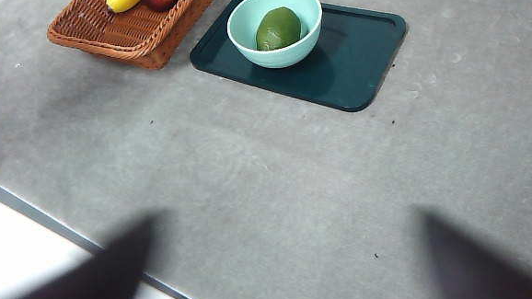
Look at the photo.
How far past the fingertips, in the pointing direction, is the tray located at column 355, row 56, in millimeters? ~414 mm.
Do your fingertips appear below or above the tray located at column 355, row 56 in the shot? Below.
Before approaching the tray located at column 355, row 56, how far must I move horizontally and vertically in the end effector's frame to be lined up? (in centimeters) Right: 8.4 cm; down: 4.4 cm.
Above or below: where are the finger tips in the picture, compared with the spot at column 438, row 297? Above.
